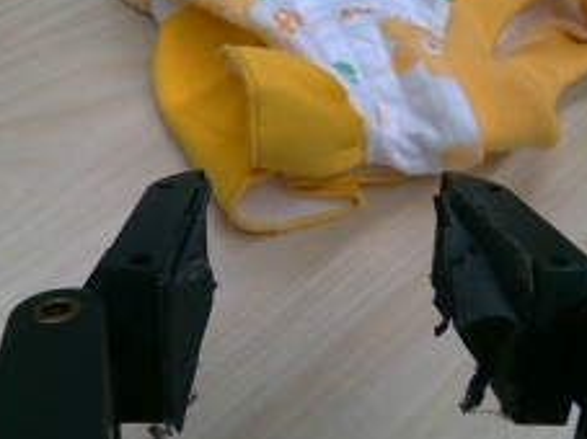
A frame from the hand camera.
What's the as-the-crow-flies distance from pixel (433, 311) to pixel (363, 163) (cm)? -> It's about 5cm.
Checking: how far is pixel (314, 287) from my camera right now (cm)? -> The camera is 17cm from pixel (314, 287).
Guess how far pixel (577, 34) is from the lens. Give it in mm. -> I'd say 224mm.
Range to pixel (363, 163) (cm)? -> Pixel (363, 163) sits about 18cm away.
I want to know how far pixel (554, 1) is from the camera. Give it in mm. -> 215mm.
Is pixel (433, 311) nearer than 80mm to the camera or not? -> No.
